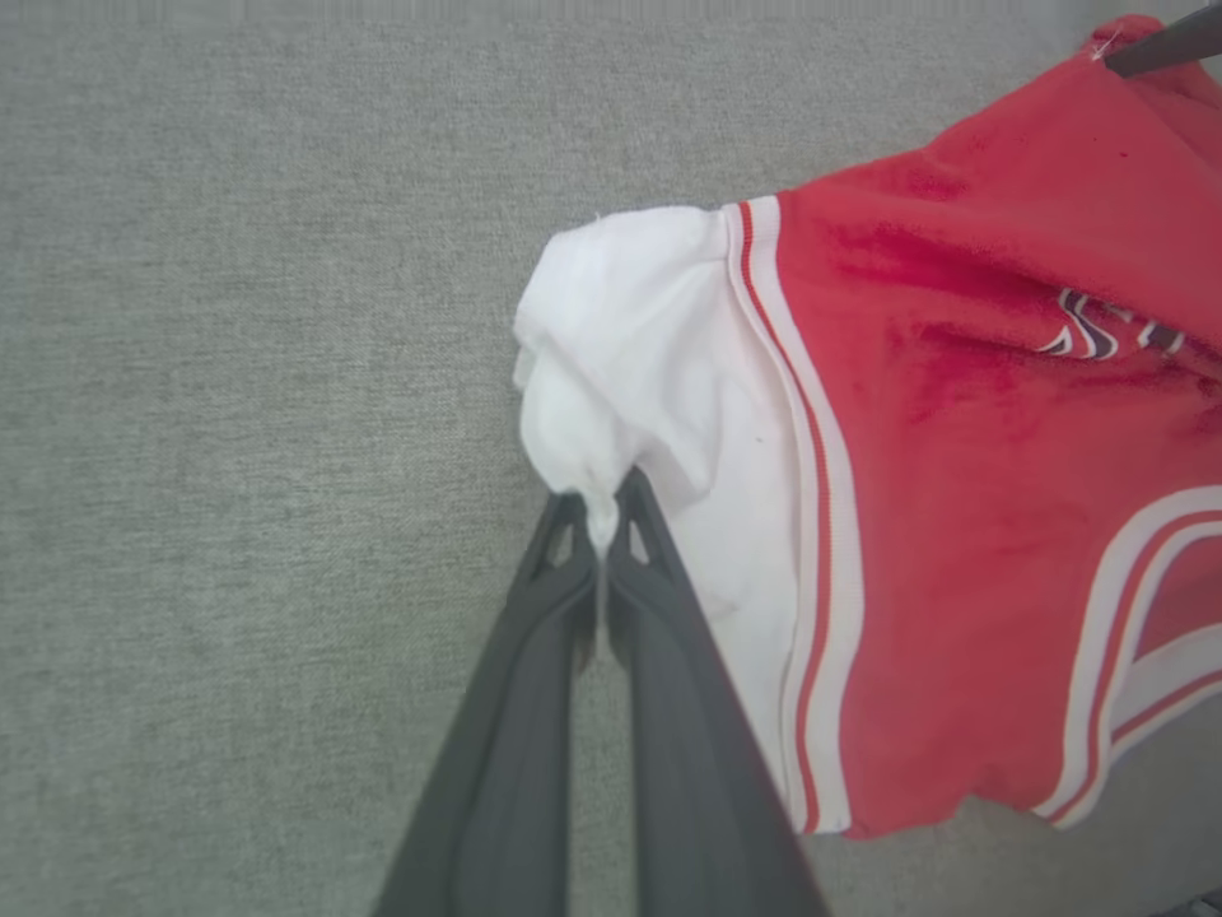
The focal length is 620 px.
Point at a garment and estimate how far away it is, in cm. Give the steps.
Pixel: (960, 419)
Edges: (914, 150), (1140, 741)
Size in the image = √((1140 − 914)² + (741 − 150)²) = 633 px
Real size ≈ 19.6 cm
Distance from the camera = focal length × real size / size in the image = 620 × 19.6 / 633 = 19.2 cm
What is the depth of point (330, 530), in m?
0.147
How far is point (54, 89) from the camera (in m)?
0.171
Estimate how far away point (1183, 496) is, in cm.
18.9
